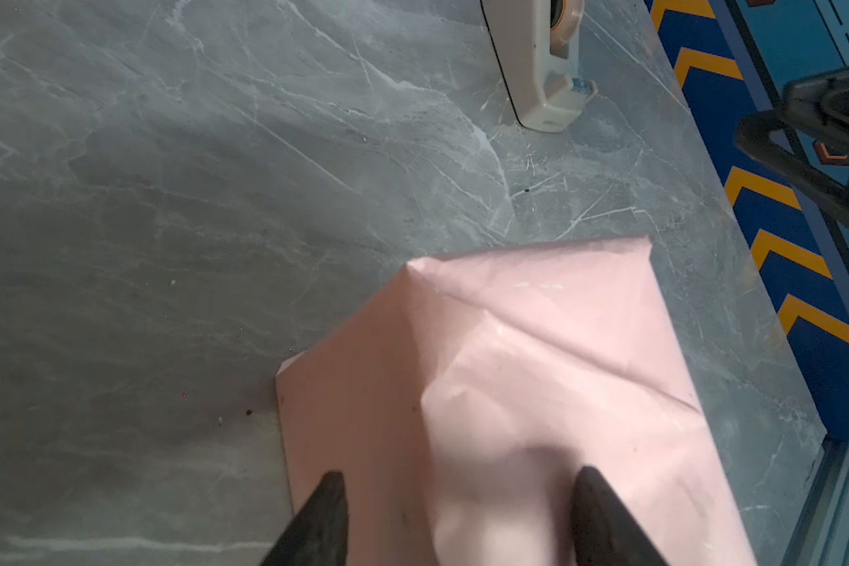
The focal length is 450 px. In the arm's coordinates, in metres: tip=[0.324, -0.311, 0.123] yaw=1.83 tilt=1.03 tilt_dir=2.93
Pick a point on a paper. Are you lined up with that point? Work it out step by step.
Paper: at (506, 370)
Where the gripper would land if it went straight down: (457, 499)
Gap right in the image: about 0.000 m
Gap up in the image: about 0.023 m
Image right, in the arm's axes = (cos(yaw), sin(yaw)) = (cos(1.83), sin(1.83)) = (-0.256, 0.967)
Image up, in the arm's axes = (-sin(yaw), cos(yaw)) = (-0.967, -0.256)
Move = gap right * image right + gap up * image up = 0.000 * (-0.256, 0.967) + 0.023 * (-0.967, -0.256) = (-0.022, -0.006) m
Target = tip + move = (0.324, -0.311) + (-0.022, -0.006) = (0.302, -0.317) m
Distance to move = sqrt((-0.022)^2 + (-0.006)^2) = 0.023 m
Lined up (within 0.02 m)? 0.023 >= 0.02, so no
